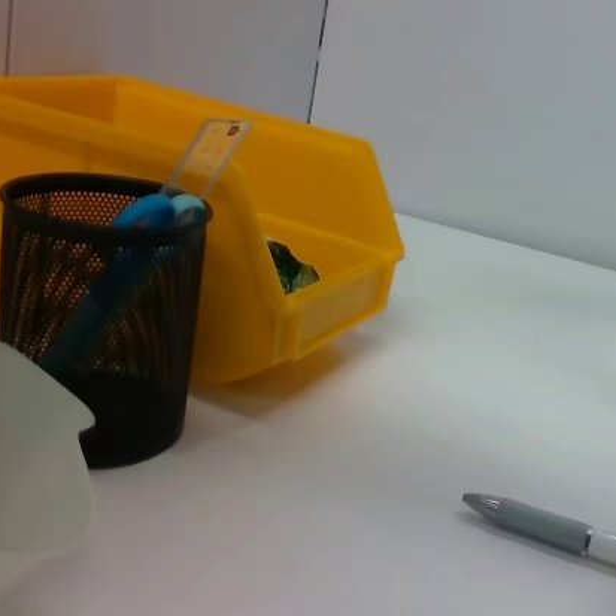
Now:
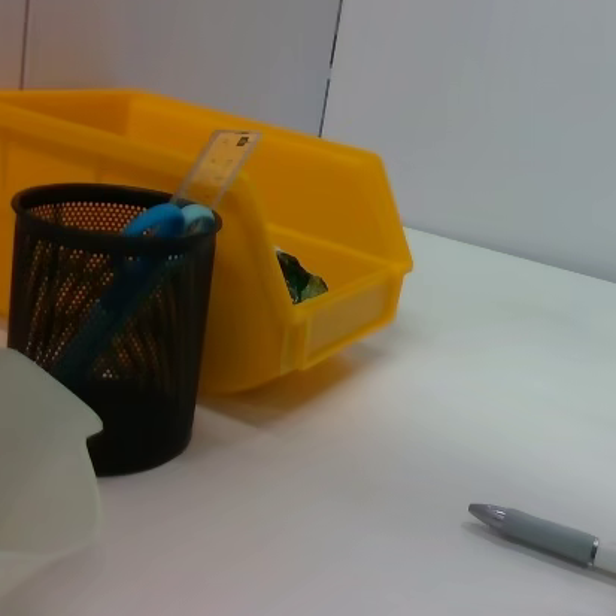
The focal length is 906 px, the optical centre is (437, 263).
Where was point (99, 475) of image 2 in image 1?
[91, 468]
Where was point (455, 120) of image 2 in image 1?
[445, 105]
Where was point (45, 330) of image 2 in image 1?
[34, 322]
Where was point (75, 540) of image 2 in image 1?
[68, 536]
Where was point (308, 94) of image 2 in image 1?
[296, 79]
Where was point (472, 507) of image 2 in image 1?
[466, 497]
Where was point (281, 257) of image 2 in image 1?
[272, 246]
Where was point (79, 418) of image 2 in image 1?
[70, 412]
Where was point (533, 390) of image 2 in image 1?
[525, 377]
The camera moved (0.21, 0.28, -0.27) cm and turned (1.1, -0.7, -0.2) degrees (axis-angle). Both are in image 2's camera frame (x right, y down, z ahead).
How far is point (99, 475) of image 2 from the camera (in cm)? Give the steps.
Match in image 1: (91, 468)
Lens distortion: small
With the camera's turn undone = (91, 468) rotated by (-1.1, 0.7, 0.2) degrees = (101, 484)
Parallax in y = 484 - 475 = 9 px, too small to triangulate
Estimated depth: about 37.9 cm
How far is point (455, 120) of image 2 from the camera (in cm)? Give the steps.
Match in image 1: (445, 105)
Lens distortion: small
With the camera's turn undone = (445, 105) rotated by (-1.1, 0.7, 0.2) degrees = (457, 123)
Parallax in y = 123 - 120 = 3 px, too small to triangulate
Estimated depth: about 87.7 cm
